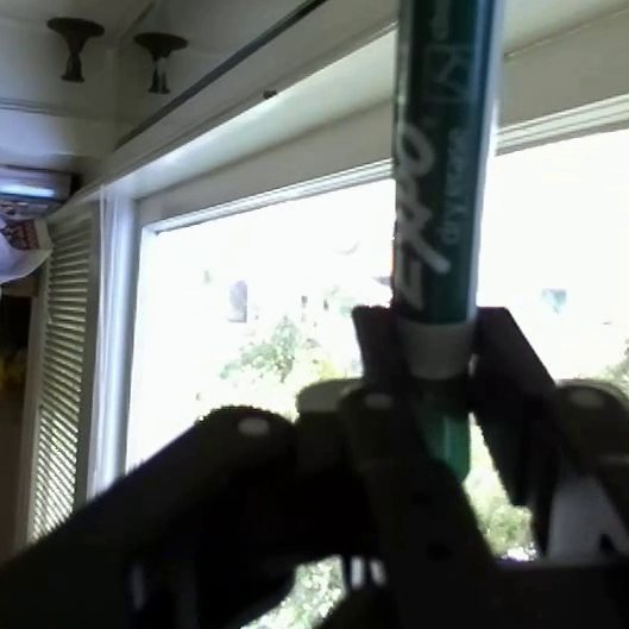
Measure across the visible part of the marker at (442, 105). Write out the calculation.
Actual size ≈ 1.6 cm
Endpoints: (393, 103), (496, 109)
Size in pixels = √((496 − 393)² + (109 − 103)²) = 103 px
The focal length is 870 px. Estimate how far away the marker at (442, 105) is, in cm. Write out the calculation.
Distance = focal length × actual size / size in pixels = 870 × 1.6 / 103 = 13.5 cm
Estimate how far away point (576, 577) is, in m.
0.094
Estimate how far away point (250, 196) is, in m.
0.946
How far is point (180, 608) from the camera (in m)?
0.101
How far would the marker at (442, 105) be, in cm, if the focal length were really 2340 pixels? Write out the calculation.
Distance = focal length × actual size / size in pixels = 2340 × 1.6 / 103 = 36.3 cm
